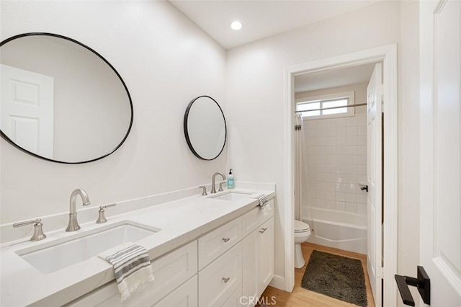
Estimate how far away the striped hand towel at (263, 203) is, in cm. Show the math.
Edges: (259, 194), (265, 212)
True size ≈ 16.7 cm
Apparent size = sqrt((265 - 259)^2 + (212 - 194)^2) = 19 px
Focal length ≈ 200 px
Distance from the camera = focal length * true size / apparent size = 200 * 16.7 / 19 = 175.8 cm
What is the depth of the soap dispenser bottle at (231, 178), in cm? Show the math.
Edges: (230, 168), (230, 188)
True size ≈ 22.4 cm
Apparent size = 188 - 168 = 20 px
Distance from the camera = focal length * true size / apparent size = 200 * 22.4 / 20 = 224.0 cm
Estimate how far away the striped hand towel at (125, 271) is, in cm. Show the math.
Edges: (104, 252), (127, 298)
True size ≈ 19.0 cm
Apparent size = sqrt((127 - 104)^2 + (298 - 252)^2) = 51 px
Distance from the camera = focal length * true size / apparent size = 200 * 19.0 / 51 = 74.5 cm
